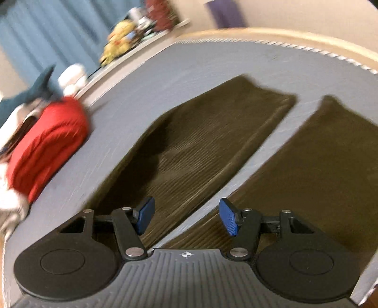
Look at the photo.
Give me the depth of the folded red duvet @ [47, 147]. [millimeters] -> 617 mm.
what is distance of the grey bed @ [165, 78] to the camera
[millimeters] -> 717 mm.
What is the true 3D distance from the folded red duvet @ [47, 147] to the grey bed @ [165, 78] (millimeters)? -> 630 mm.
Distance of the point at [86, 151] from camera < 900 mm? Yes or no? -> Yes.
Which has more distance from the camera: the point at [74, 198] or the point at [151, 37]? -> The point at [151, 37].
How far is the point at [326, 191] from me, looking through this camera (millimeters)? -> 191 mm.
